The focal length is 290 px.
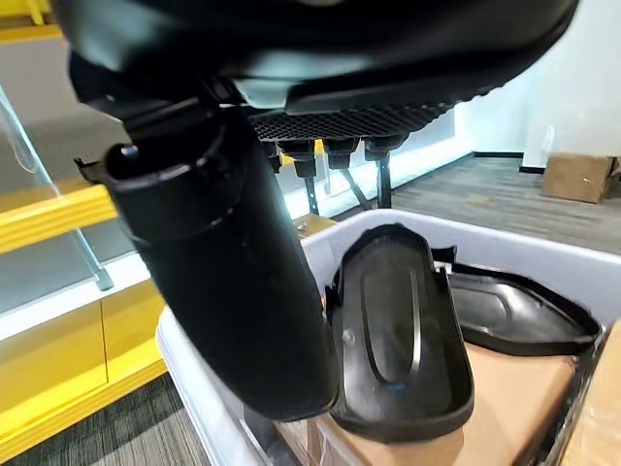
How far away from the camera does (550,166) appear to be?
59.58 inches

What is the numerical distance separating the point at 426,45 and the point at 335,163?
10.2cm

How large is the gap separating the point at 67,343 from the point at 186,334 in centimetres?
90.2

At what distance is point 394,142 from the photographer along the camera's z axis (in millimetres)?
112

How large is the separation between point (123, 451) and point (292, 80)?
39.24 inches

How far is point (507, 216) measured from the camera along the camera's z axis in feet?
4.998

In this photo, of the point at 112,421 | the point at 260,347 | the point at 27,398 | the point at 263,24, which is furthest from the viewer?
the point at 112,421

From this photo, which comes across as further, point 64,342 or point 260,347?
point 64,342

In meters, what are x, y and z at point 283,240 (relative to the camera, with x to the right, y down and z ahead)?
(-0.006, 0.000, 0.067)

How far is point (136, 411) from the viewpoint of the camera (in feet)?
2.737

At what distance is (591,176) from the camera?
54.52 inches

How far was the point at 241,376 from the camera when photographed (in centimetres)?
7.1

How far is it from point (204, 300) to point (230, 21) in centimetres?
4.9

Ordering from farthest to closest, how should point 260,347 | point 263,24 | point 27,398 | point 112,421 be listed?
point 112,421, point 27,398, point 260,347, point 263,24

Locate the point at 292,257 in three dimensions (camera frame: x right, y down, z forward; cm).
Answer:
(-0.4, 0.4, 6.9)

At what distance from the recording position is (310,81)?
0.057 metres

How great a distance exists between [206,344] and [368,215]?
0.397 m

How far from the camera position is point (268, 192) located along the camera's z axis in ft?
0.206

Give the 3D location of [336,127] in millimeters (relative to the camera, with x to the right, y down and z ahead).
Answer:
(8, -33, 85)

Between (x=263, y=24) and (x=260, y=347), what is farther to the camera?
(x=260, y=347)

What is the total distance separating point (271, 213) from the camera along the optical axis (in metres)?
0.064
